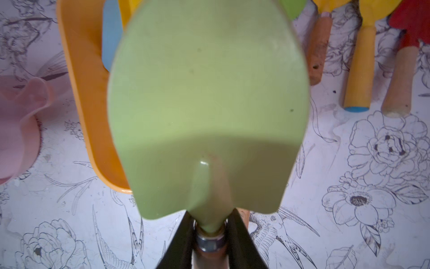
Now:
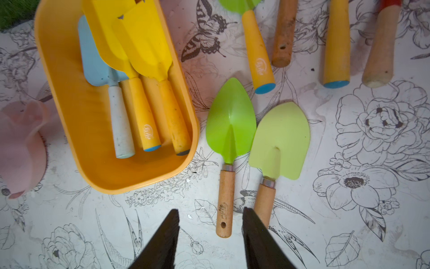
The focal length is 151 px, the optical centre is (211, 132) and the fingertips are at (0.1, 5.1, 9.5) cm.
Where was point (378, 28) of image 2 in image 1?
[398, 64]
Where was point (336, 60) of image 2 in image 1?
[360, 87]
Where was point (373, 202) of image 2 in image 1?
[373, 220]
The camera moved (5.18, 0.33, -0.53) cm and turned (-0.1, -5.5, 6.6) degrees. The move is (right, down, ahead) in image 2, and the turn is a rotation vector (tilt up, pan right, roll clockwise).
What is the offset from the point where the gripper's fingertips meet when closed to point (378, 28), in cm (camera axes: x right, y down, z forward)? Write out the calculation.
In image 1: (398, 64)
Lens distortion: small
Corrected for the turn = (398, 64) rotated by (0.1, 5.5, -6.6) degrees = (429, 29)
Parallax in x = 429 − 378 = 51 px
Pixels from centre = 429 − 211 = 218 px
Depth = (focal length × move right − pixels from centre × move ahead) ÷ parallax = (151 × 5.18 − 218 × (-0.53)) ÷ 51 = (782.18 − (-115.54)) ÷ 51 = 897.72 ÷ 51 = 17.6 cm
Right of the camera ≈ 19.6 cm
Down from the camera ≈ -11.2 cm
Offset = (right, down, depth) − fingertips = (19.6, -11.2, 17.6) − (0.1, 5.1, 9.5) = (19.5, -16.3, 8.1) cm
Is that point where the fingertips would close? no
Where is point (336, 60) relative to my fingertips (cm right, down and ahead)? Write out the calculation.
In image 1: (360, 87)
Lens distortion: small
Corrected for the turn = (360, 87) rotated by (0.1, 5.5, -6.6) degrees = (385, 62)
Parallax in x = 385 − 336 = 49 px
Pixels from centre = 385 − 211 = 174 px
Depth = (focal length × move right − pixels from centre × move ahead) ÷ parallax = (151 × 5.18 − 174 × (-0.53)) ÷ 49 = (782.18 − (-92.22)) ÷ 49 = 874.4 ÷ 49 = 17.8 cm
Right of the camera ≈ 14.8 cm
Down from the camera ≈ -7.8 cm
Offset = (right, down, depth) − fingertips = (14.8, -7.8, 17.8) − (0.1, 5.1, 9.5) = (14.7, -12.9, 8.3) cm
Is that point where the fingertips would close? no
